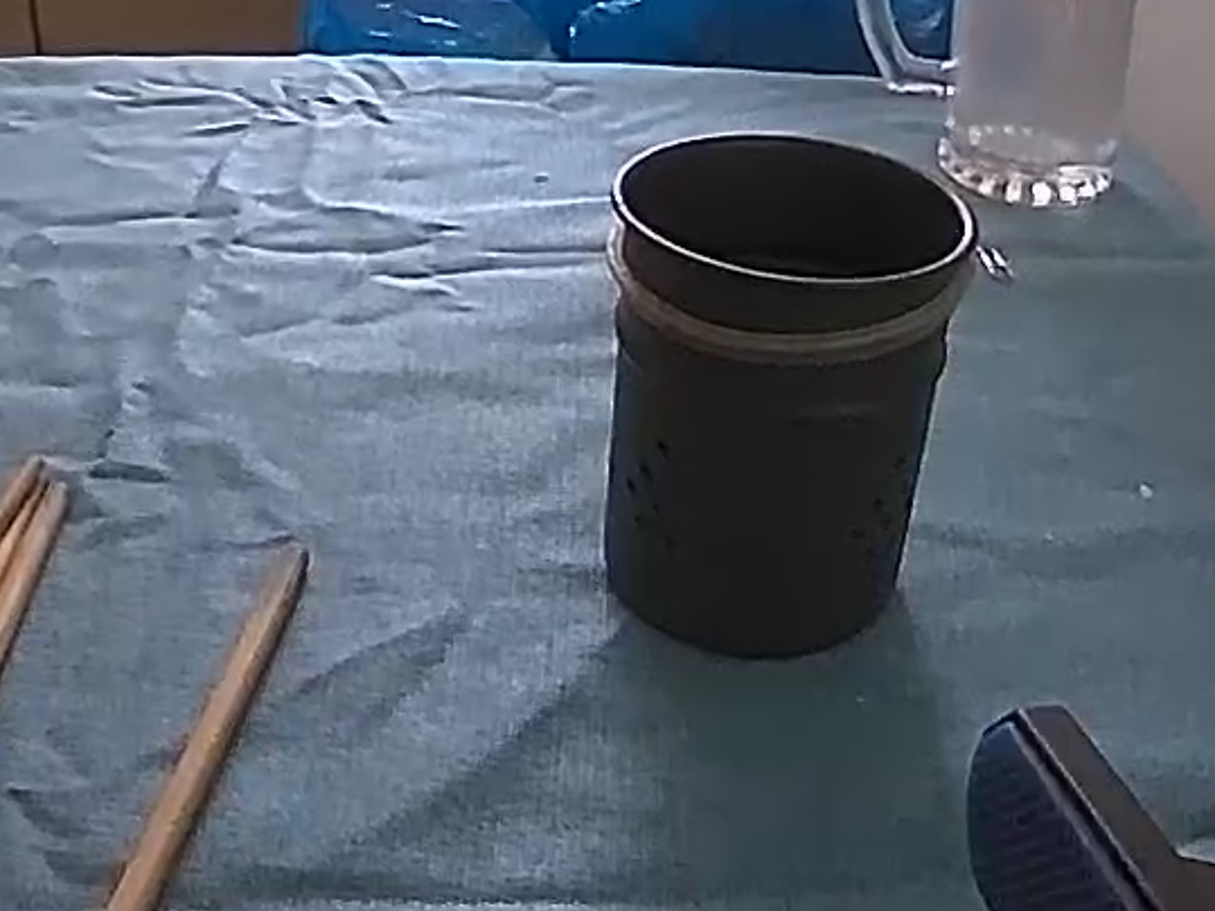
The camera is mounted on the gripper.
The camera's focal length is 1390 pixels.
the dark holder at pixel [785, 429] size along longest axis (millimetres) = 126
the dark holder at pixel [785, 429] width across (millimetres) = 71
